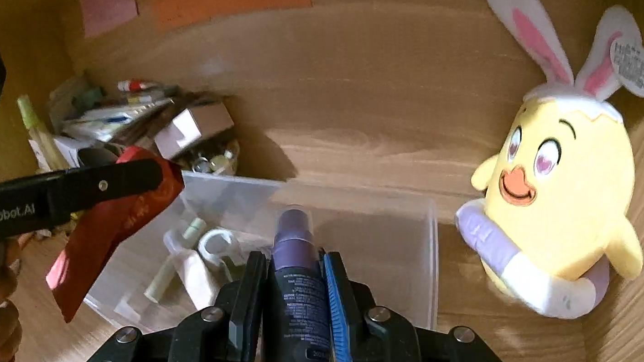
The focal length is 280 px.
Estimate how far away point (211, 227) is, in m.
0.309
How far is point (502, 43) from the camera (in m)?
0.180
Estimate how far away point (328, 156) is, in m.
0.339
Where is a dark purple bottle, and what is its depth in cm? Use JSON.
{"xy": [297, 300], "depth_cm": 9.2}
